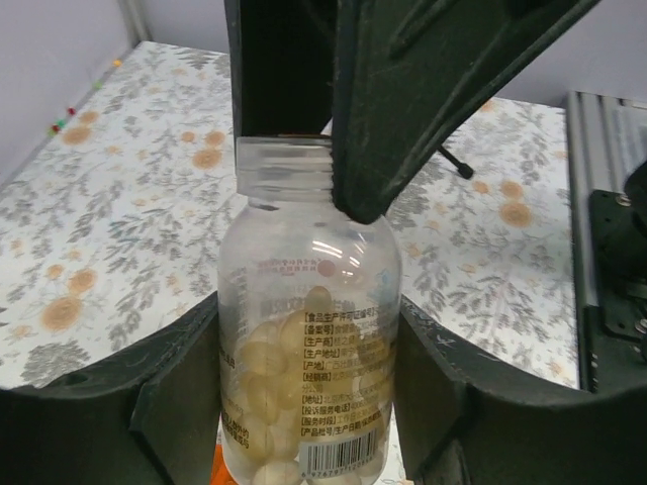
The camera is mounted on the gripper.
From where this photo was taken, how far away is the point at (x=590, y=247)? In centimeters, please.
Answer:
50.1
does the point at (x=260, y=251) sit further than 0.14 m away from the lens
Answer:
No
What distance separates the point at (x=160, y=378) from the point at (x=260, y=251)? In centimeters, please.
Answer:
3.5
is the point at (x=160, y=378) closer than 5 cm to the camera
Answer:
No
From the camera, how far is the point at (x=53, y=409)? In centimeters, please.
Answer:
4.5
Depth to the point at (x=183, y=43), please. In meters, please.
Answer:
0.775
